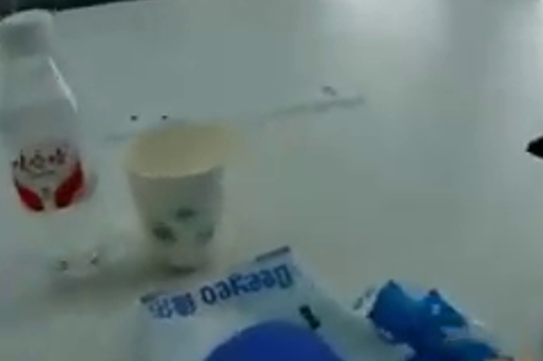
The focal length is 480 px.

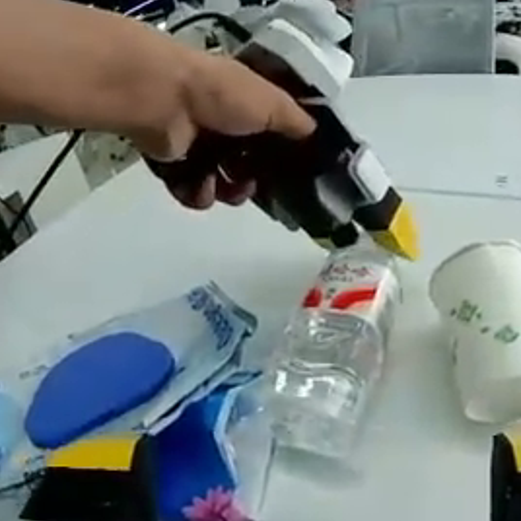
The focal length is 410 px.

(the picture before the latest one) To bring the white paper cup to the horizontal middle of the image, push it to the right.
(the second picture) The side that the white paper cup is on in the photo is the right.
